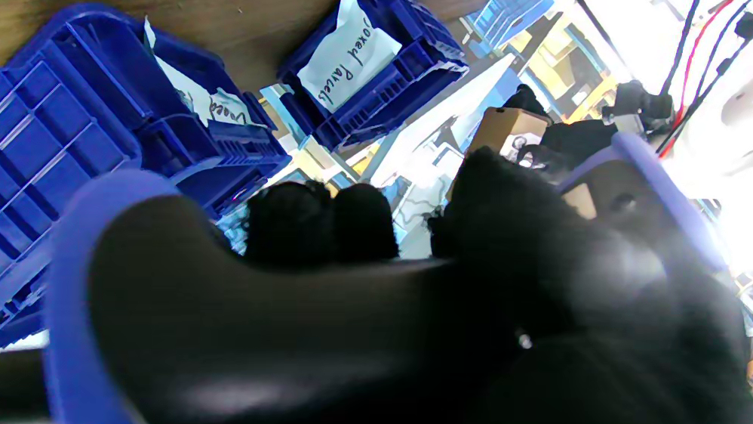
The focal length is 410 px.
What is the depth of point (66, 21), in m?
0.263
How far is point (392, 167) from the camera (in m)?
0.783
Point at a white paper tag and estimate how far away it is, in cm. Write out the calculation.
Location: (356, 50)
Endpoints: (305, 88), (370, 25)
Apparent span = sqrt((370 - 305)^2 + (88 - 25)^2) = 91 px
Actual span: about 12.1 cm
Distance = focal length * actual span / apparent span = 410 * 12.1 / 91 = 54.5 cm
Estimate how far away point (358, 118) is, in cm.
54.9
